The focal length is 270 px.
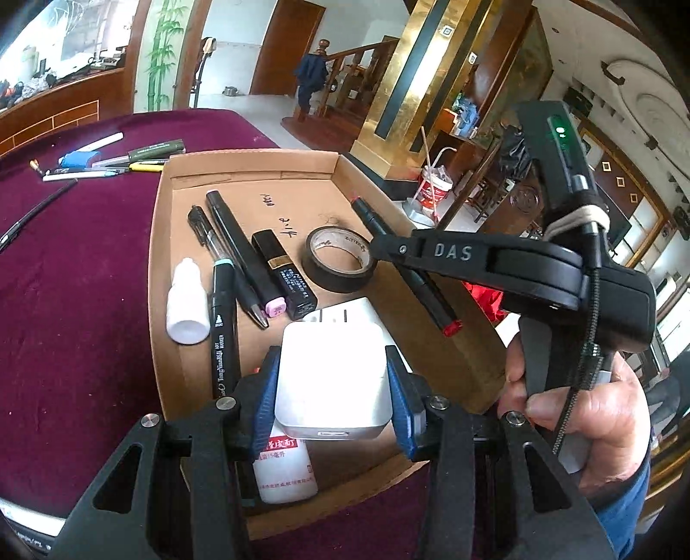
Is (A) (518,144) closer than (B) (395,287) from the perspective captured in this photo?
No

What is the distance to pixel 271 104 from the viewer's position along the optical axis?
3.403 m

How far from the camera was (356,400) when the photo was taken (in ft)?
0.309

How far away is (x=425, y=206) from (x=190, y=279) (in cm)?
225.5

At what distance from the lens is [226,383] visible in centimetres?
11.9

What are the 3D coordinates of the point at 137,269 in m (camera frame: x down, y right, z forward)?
(-0.011, -0.150, 0.166)

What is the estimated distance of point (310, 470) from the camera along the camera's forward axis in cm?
9.9

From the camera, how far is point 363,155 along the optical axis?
1.972 m

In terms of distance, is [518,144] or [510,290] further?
[518,144]

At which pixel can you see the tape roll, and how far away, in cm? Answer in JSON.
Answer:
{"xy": [339, 259], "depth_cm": 22.4}

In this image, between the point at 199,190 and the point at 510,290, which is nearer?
the point at 510,290

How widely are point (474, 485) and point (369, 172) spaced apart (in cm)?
217.0

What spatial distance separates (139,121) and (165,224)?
0.368m

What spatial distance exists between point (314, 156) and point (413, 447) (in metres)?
0.301

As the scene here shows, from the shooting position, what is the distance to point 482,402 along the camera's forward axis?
0.471 ft

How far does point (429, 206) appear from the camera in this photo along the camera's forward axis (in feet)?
6.912

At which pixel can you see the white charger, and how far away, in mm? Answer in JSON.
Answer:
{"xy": [332, 379], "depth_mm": 99}

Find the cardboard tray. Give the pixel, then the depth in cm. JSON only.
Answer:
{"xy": [242, 166], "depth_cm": 25.8}

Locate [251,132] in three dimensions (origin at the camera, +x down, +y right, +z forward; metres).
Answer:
(-0.264, -0.139, 0.398)

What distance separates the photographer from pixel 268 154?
262 mm
